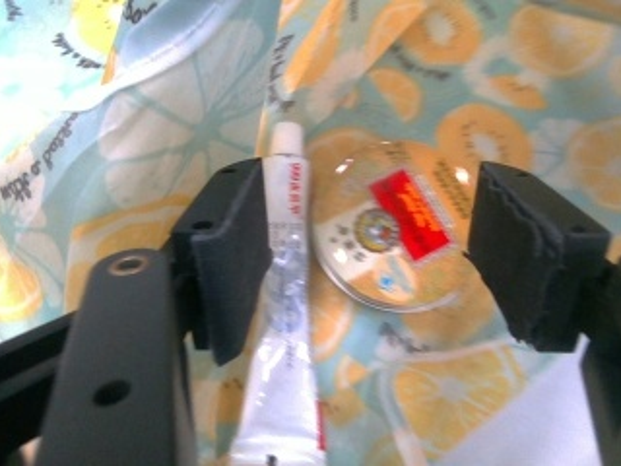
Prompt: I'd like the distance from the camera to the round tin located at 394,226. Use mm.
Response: Close to 163 millimetres.

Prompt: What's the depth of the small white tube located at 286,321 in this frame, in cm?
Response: Roughly 15.8 centimetres.

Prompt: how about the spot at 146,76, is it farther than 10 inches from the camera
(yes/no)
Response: no

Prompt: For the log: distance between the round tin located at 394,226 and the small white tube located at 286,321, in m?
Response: Approximately 0.055 metres.

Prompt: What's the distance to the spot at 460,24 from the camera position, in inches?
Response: Close to 8.8 inches.

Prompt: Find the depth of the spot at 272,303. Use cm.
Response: Its depth is about 15.9 centimetres.

